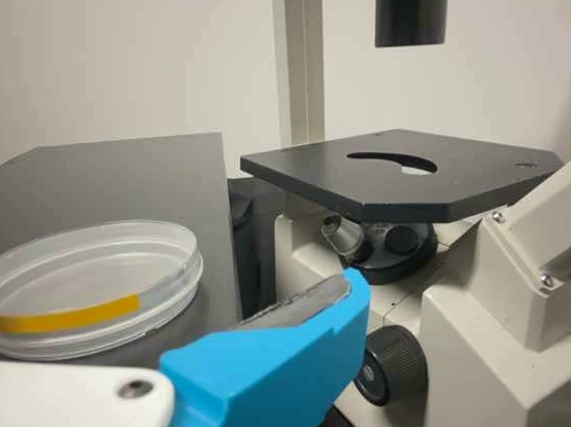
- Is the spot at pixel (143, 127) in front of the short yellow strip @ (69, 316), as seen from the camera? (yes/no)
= No.
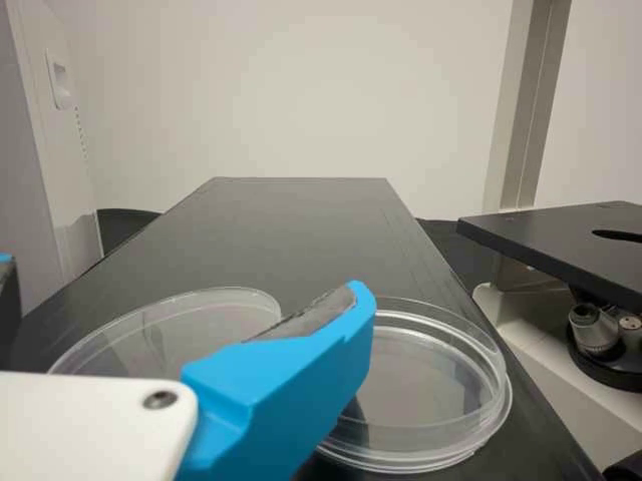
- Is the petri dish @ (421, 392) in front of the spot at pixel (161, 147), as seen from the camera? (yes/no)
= Yes.
